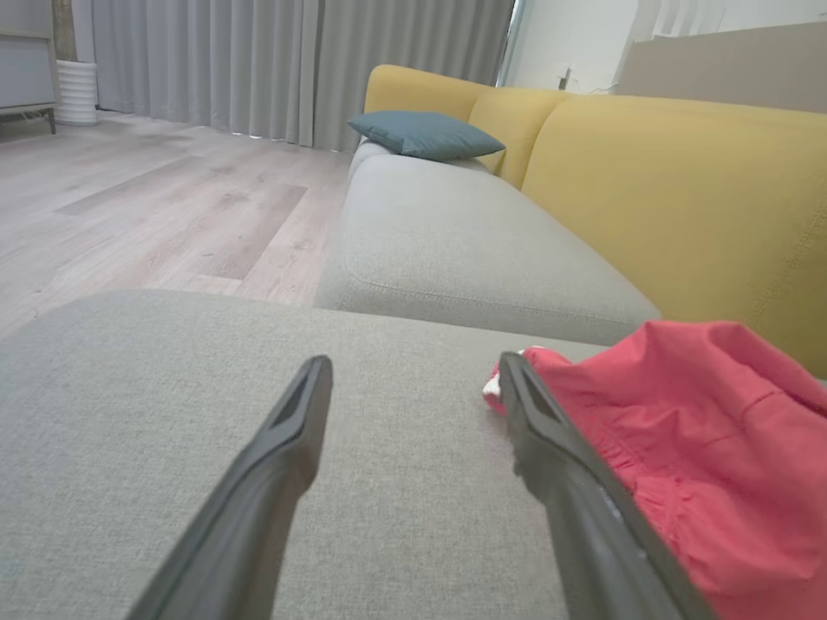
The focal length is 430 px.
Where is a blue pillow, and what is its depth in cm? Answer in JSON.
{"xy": [426, 135], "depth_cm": 155.9}
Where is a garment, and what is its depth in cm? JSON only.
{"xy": [772, 495], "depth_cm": 17.1}
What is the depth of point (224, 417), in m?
0.27
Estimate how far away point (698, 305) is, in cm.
68.0
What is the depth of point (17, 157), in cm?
182.8
